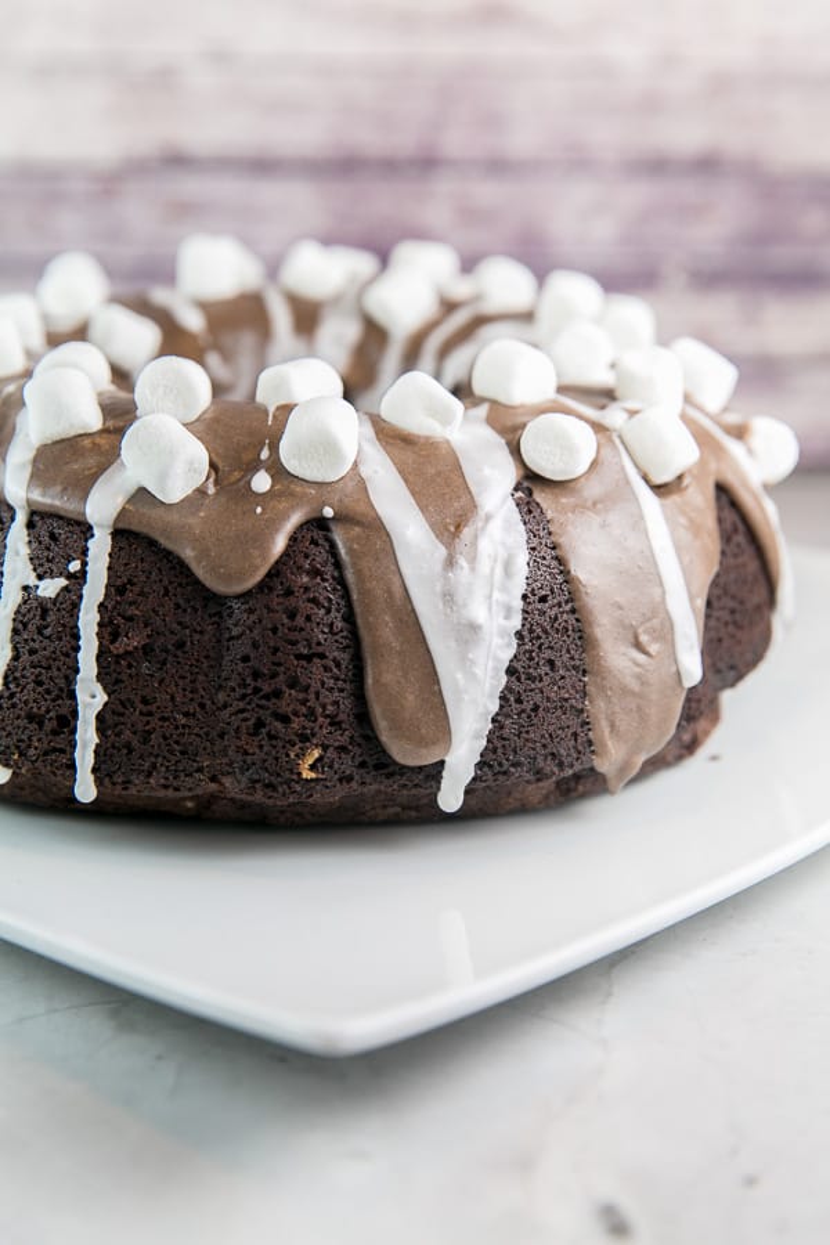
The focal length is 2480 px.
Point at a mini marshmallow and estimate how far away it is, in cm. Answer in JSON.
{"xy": [165, 457], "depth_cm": 38.4}
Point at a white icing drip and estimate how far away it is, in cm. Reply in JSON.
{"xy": [458, 587], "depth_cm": 38.8}
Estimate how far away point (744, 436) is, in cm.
45.7
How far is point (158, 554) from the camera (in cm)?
39.0
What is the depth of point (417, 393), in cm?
39.9
